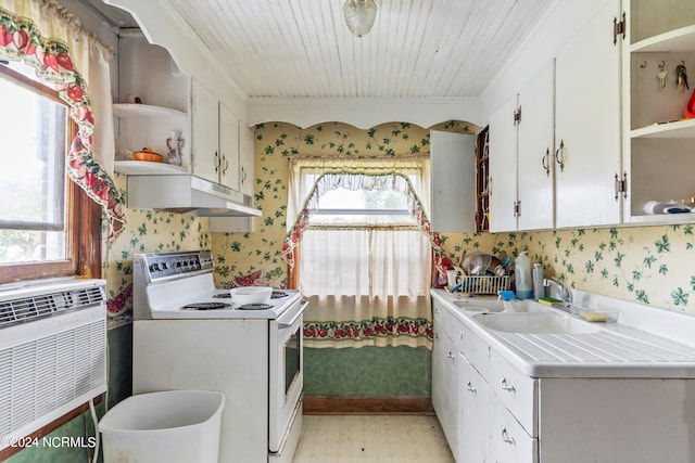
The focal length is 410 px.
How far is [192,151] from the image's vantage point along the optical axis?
2.09 metres

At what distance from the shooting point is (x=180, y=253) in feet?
7.88

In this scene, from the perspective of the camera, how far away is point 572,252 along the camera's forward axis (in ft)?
7.28

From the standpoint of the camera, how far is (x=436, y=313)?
9.49 ft

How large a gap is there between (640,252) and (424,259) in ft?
5.13

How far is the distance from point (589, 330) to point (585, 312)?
0.40 feet

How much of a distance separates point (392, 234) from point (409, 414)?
1.36 m

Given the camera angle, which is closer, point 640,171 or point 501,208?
point 640,171

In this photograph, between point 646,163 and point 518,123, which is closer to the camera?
point 646,163

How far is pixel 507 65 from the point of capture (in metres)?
2.37

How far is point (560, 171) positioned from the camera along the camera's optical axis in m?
1.72

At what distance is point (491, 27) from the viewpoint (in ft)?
6.52

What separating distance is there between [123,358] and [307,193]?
5.46 ft

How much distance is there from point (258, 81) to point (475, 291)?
1.99 m

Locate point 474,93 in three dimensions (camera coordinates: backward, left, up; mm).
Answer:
(-2922, -904, 985)

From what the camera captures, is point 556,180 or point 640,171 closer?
point 640,171

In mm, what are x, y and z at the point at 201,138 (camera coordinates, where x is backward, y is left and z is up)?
(-2188, 781, 500)

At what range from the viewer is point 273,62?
7.94 ft

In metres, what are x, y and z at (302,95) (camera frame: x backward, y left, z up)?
(-2.99, 0.33, 0.99)

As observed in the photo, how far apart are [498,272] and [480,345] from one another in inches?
43.6

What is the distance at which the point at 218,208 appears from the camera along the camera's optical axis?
2.32 metres

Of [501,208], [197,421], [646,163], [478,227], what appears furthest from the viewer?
[478,227]

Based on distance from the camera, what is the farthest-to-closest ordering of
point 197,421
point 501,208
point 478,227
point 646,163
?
point 478,227, point 501,208, point 197,421, point 646,163
